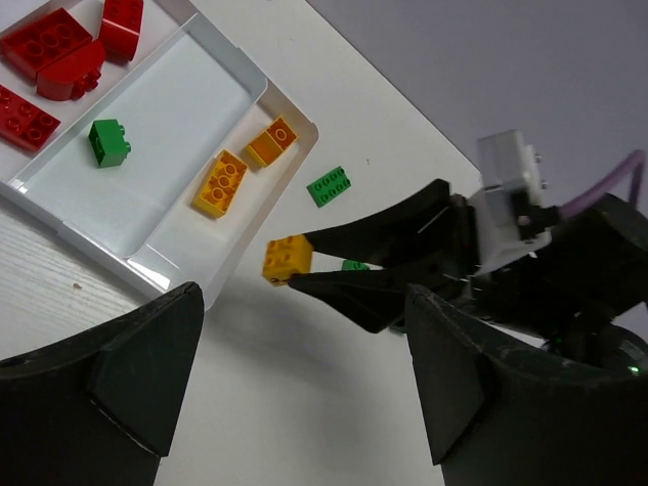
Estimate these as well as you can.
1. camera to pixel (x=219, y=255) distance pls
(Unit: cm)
41.7
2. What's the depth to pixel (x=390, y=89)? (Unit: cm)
66.3
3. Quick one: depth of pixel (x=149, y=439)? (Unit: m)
0.102
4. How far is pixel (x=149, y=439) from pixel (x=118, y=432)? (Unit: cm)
1.8
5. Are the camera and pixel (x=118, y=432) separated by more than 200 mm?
No
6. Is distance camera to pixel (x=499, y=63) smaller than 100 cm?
Yes
